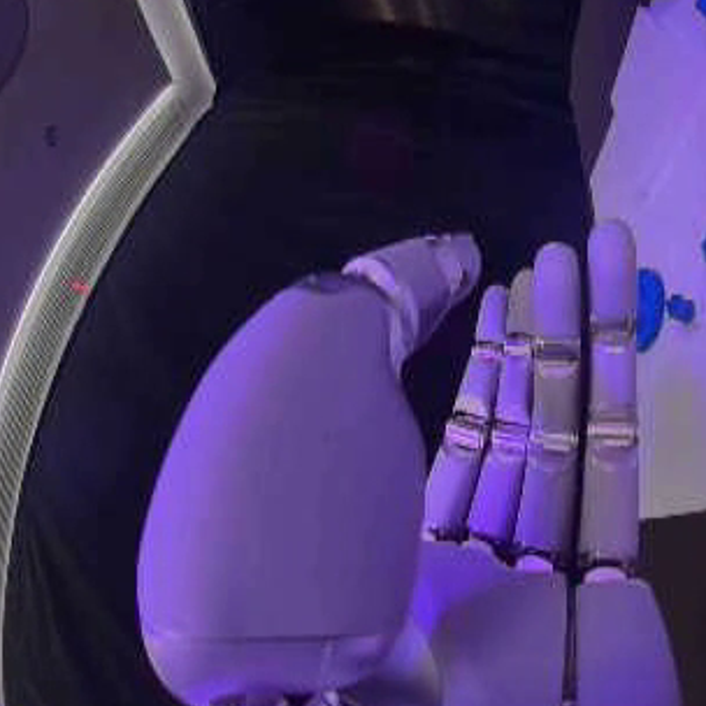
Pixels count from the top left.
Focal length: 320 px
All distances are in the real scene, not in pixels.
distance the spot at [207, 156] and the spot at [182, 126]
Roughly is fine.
54 cm
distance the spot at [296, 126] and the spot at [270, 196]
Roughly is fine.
34 cm
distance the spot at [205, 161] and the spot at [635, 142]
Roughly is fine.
166 cm
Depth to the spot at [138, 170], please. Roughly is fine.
148 cm
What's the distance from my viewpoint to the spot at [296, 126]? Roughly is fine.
121 cm
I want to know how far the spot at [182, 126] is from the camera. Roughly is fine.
162 cm
